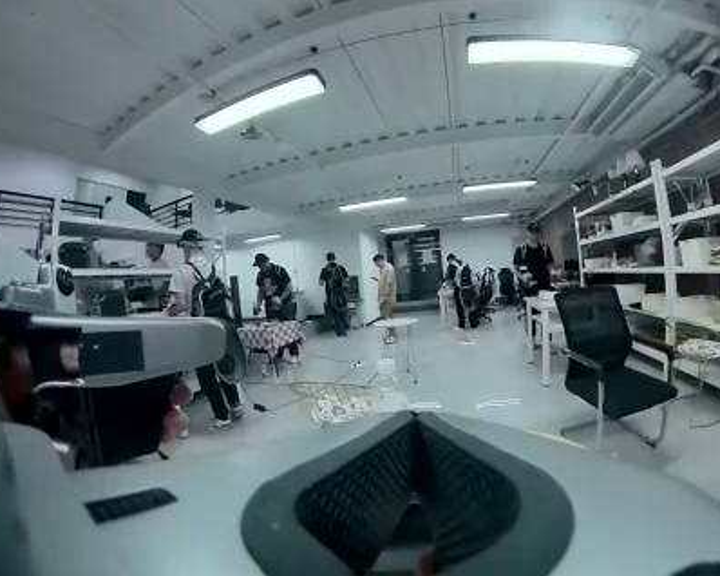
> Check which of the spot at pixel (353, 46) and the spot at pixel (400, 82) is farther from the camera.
the spot at pixel (400, 82)
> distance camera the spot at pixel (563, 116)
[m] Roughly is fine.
2.3 metres
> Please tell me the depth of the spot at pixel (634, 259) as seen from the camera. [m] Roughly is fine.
2.2 metres
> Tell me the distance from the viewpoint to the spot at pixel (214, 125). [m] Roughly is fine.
2.1 metres
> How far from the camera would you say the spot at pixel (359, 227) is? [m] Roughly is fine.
5.1 metres
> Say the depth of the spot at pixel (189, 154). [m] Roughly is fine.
3.1 metres
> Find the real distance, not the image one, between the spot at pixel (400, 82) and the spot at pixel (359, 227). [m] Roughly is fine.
3.1 metres
